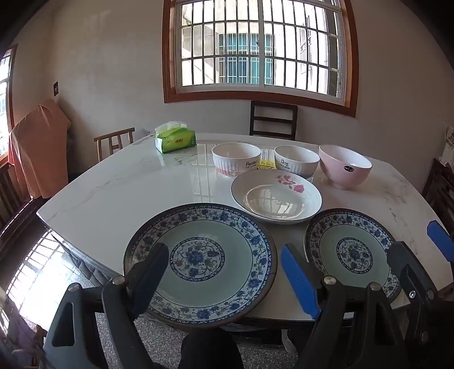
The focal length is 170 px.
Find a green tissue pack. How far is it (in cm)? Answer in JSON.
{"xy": [174, 136], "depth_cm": 53.9}
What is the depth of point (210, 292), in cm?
17.3
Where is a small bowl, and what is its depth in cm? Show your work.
Pixel: (234, 159)
Edge pixels: (213, 160), (258, 160)
Size in the image = 258 − 213 = 45 px
Actual size ≈ 9.5 cm
Depth = focal length × actual size / size in the image = 170 × 9.5 / 45 = 35.9 cm
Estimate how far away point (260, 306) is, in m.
0.159
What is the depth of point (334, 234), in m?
0.230
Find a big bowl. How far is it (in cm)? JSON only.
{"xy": [344, 167], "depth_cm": 29.1}
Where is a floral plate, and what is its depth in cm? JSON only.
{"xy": [221, 270], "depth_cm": 19.6}
